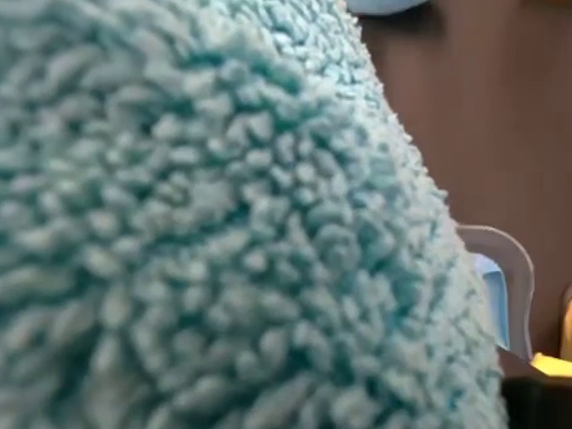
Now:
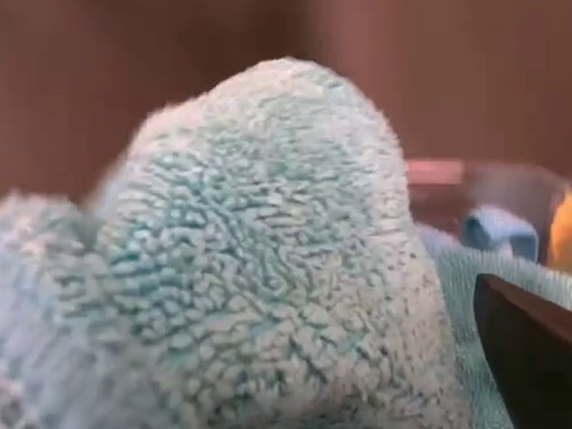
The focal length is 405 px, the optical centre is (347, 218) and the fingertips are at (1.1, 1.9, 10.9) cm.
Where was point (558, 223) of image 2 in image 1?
[571, 314]
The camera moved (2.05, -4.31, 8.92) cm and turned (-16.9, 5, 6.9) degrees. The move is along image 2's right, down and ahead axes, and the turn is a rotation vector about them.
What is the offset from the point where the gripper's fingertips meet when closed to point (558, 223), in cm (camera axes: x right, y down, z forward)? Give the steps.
Same point in image 1: (571, 314)
Lens distortion: small
Corrected for the turn = (571, 314) rotated by (16.9, -5, -6.9) degrees = (526, 168)
Disparity in y = 168 - 223 = -55 px
Pixels from centre = 168 - 218 = -50 px
Depth = (focal length * move down - pixels from centre * move ahead) / disparity = (405 * (-4.31) - (-50) * 8.92) / (-55) = (-1745.55 - (-446)) / (-55) = -1299.55 / (-55) = 23.6 cm
Right of the camera = (x - centre x) * depth / focal length = (558 - 347) * 23.6 / 405 = 12.3 cm
Down from the camera = (y - centre y) * depth / focal length = (223 - 218) * 23.6 / 405 = 0.3 cm
From the fingertips = (right, down, depth) - fingertips = (12.3, 0.3, 23.6) - (1.1, 1.9, 10.9) = (11.2, -1.6, 12.7) cm
Between the fingers? no
